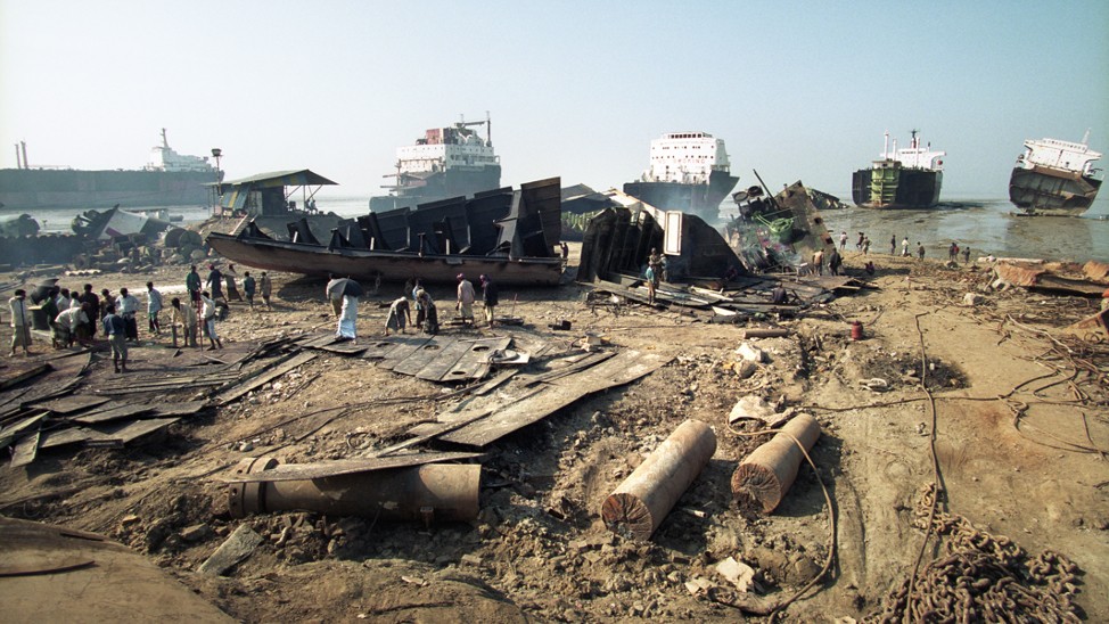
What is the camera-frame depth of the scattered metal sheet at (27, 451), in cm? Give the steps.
Opposite edges: (40, 432), (10, 466)
Physical size across the line of sight ≈ 44.2 cm
Size in the image = √((40 − 10)² + (466 − 432)²) = 45 px
Focal length ≈ 560 px
Depth = focal length × physical size / size in the image = 560 × 44.2 / 45 = 550.0 cm
